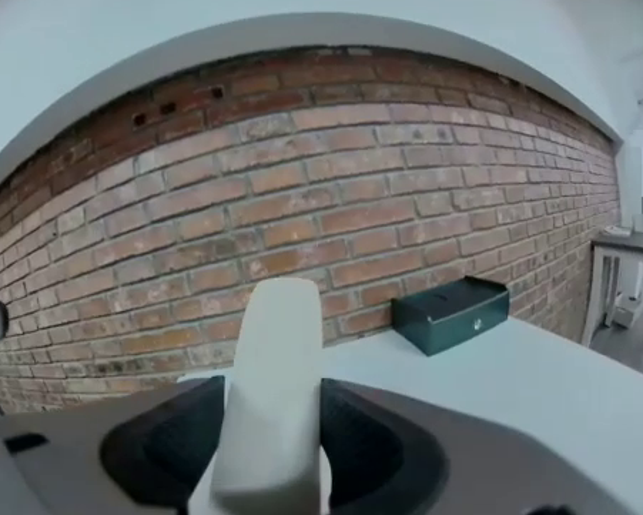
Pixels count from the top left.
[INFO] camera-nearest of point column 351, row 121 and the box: box
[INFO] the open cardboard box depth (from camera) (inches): Not in this picture
